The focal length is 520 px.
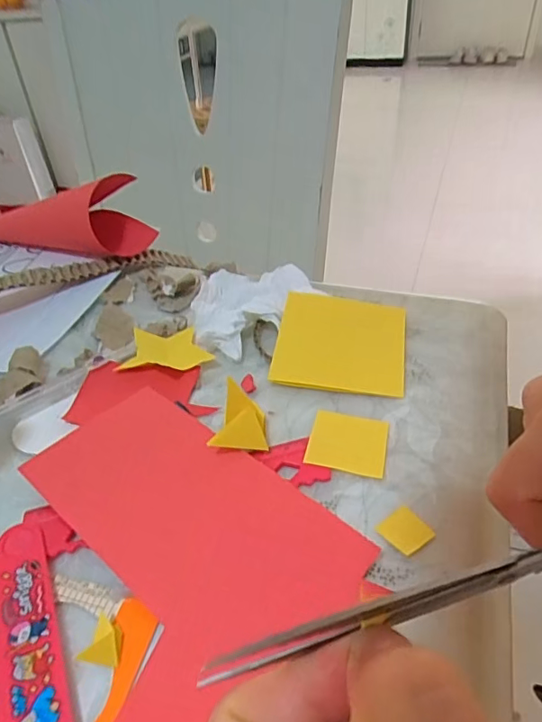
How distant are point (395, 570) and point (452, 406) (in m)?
0.114

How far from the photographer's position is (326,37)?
0.609 meters

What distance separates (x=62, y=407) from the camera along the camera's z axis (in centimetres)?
32.7

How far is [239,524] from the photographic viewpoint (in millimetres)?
244

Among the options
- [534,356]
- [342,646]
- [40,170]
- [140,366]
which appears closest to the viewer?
[342,646]

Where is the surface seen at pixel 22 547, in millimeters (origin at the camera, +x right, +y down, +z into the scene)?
(-118, 89, 246)

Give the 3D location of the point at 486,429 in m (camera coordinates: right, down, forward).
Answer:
(0.122, 0.039, 0.293)

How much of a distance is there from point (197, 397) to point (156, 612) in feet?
0.455

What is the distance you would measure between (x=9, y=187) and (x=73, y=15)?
150.7 centimetres

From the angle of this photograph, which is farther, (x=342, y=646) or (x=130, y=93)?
(x=130, y=93)

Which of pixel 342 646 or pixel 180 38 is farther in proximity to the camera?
pixel 180 38

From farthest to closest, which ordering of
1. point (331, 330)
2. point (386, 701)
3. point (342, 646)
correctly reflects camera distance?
point (331, 330) > point (342, 646) > point (386, 701)

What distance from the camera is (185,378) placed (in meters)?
0.335

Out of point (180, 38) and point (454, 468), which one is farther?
point (180, 38)

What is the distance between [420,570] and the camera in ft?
0.759

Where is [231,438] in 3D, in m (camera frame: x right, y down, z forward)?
(-0.020, 0.041, 0.270)

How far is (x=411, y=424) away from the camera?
0.298 meters

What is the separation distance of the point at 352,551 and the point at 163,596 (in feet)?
0.280

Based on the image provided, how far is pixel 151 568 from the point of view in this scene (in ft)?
0.762

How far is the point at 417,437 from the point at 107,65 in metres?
0.708

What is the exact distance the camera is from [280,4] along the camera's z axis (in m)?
0.633

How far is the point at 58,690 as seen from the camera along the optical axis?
198mm

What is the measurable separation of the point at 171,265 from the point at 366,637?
39.8 cm
